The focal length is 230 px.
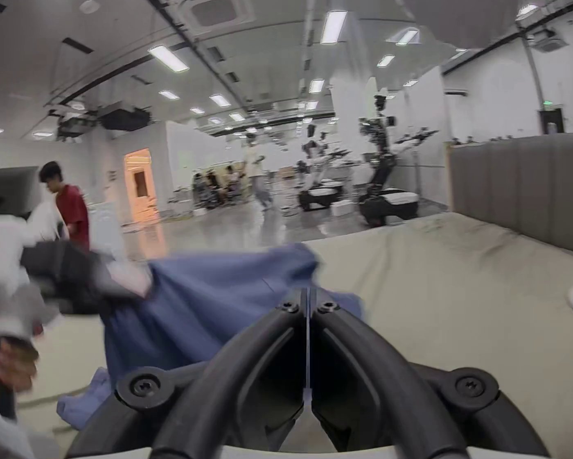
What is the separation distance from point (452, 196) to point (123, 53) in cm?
731.4

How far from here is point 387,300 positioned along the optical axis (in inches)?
20.50

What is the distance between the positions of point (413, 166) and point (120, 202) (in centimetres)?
857.0

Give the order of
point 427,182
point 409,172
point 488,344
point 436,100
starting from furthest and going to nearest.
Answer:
1. point 409,172
2. point 427,182
3. point 436,100
4. point 488,344

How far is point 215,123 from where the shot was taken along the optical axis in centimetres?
785.4

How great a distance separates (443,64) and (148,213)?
12.501m

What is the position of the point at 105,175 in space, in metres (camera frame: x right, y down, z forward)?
(-6.079, -1.523, 6.166)

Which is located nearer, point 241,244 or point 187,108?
point 241,244

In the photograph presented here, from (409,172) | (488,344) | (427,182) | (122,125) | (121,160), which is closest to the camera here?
(488,344)

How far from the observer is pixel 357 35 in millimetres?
4886

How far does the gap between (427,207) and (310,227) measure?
168.1cm

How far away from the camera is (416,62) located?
6.190 m

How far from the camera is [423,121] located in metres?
2.551

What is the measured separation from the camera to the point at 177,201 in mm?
6655

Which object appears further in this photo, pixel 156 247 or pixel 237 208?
pixel 237 208

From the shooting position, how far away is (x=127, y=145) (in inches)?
265.31

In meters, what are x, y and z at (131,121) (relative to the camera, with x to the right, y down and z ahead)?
(-5.058, -3.174, 5.848)

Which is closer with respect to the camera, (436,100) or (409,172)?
(436,100)

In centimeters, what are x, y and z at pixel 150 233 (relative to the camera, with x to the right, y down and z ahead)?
(-316.9, 18.9, 489.4)

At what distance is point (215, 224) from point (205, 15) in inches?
149.38

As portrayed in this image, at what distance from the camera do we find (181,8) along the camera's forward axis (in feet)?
6.435

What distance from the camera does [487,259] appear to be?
51.9 cm

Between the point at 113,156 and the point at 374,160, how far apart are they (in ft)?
27.235
